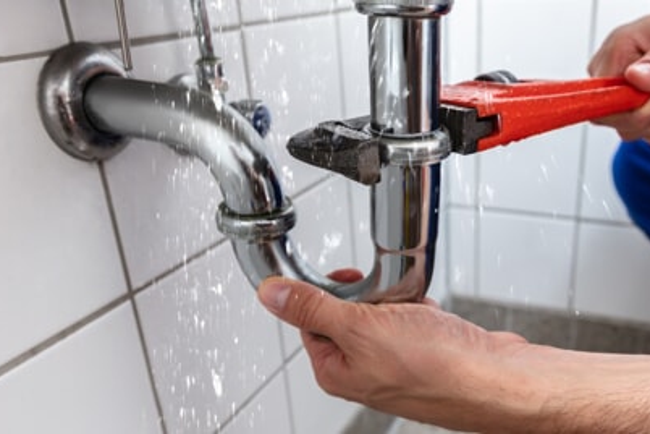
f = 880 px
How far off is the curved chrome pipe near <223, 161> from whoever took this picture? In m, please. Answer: Looks like 0.447 meters.
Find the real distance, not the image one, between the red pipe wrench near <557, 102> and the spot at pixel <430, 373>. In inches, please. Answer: About 6.8 inches, straight-line.
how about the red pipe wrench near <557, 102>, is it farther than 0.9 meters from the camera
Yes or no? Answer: no
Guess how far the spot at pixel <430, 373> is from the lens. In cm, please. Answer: It's 49.0 centimeters away.
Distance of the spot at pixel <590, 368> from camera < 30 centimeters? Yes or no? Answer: no
